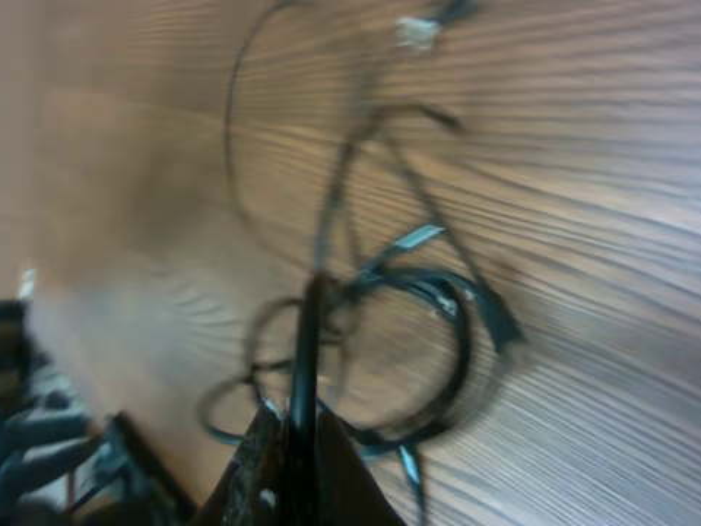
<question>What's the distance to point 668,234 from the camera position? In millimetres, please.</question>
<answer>210 mm.</answer>
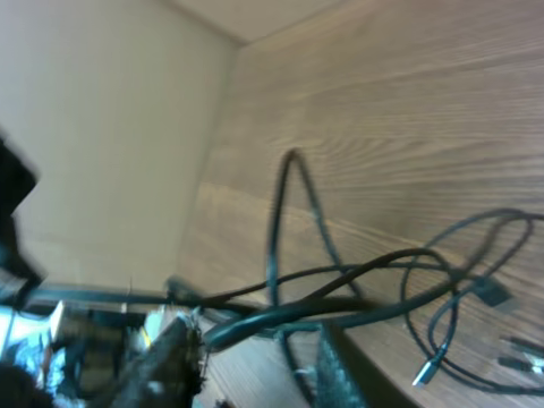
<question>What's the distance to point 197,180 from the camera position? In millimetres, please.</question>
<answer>1000 mm.</answer>
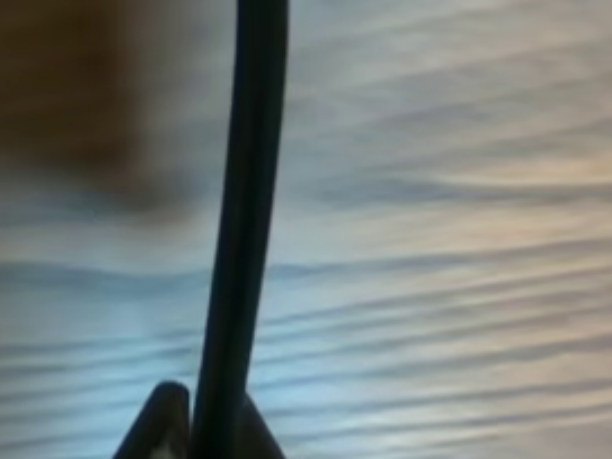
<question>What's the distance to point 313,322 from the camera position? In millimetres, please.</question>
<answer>129 mm.</answer>
